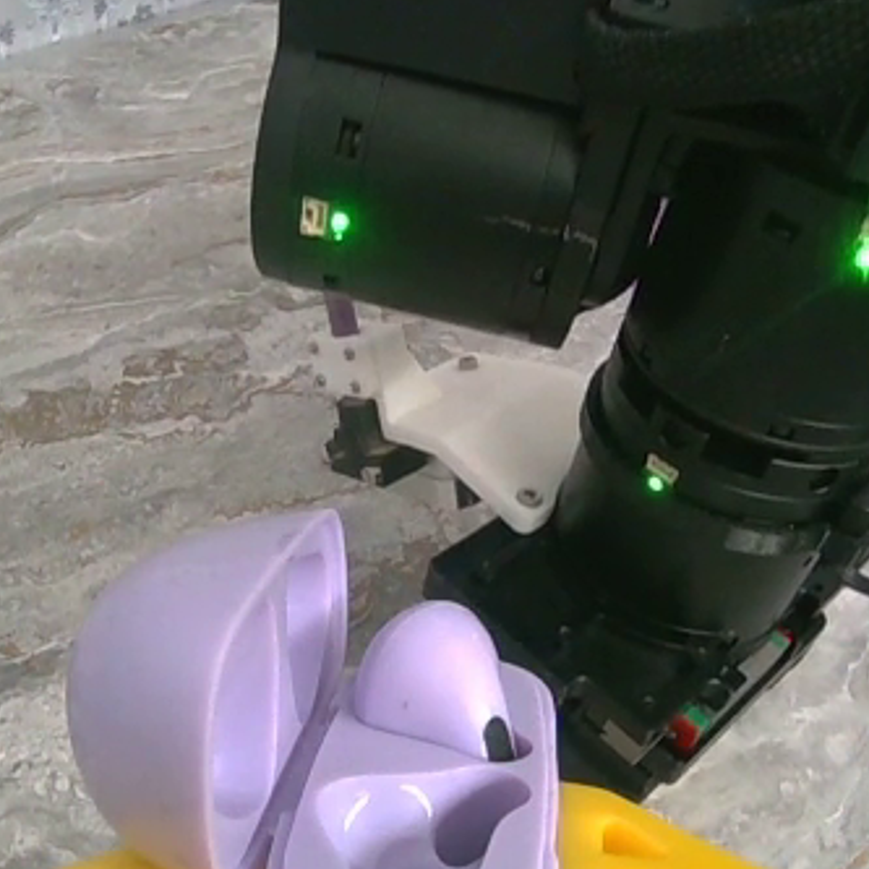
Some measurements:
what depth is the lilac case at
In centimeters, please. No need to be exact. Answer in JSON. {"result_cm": 7}
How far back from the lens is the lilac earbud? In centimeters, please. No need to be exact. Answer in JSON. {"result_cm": 9}
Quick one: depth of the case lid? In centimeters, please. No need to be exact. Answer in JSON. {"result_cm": 7}
